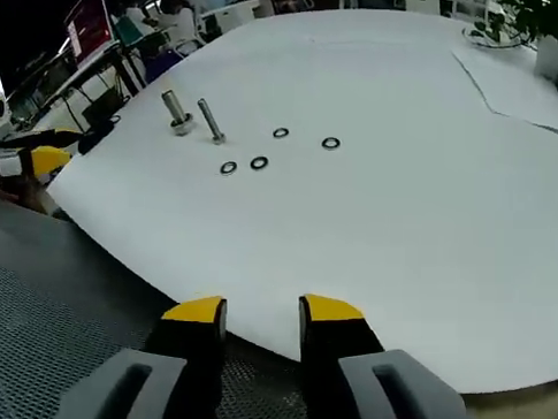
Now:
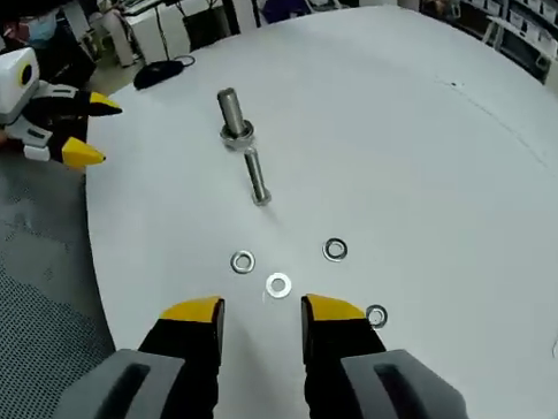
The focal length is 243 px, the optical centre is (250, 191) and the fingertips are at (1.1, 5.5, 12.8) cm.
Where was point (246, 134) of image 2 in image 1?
[188, 119]
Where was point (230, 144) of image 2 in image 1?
[180, 131]
